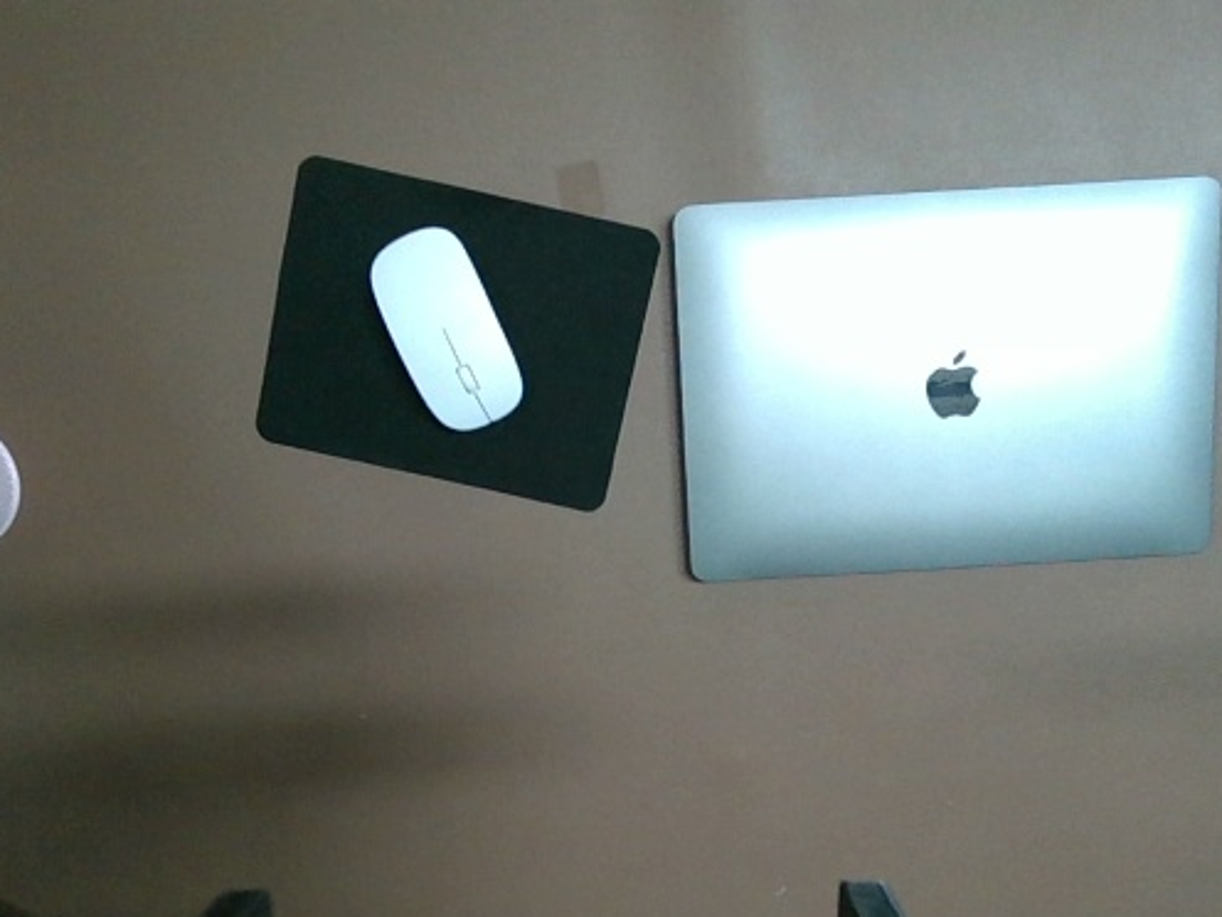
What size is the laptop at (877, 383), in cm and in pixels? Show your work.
True span ≈ 30.4 cm
Edges: (680, 395), (1213, 364)
Span in the image = sqrt((1213 - 680)^2 + (395 - 364)^2) = 534 px
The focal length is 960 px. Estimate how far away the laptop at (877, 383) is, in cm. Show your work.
Depth = focal length * true span / span in the image = 960 * 30.4 / 534 = 54.7 cm
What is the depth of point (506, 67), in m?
0.52
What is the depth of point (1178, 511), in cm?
55.0
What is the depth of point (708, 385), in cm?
54.0
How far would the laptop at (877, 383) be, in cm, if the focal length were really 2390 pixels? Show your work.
Depth = focal length * true span / span in the image = 2390 * 30.4 / 534 = 136.1 cm
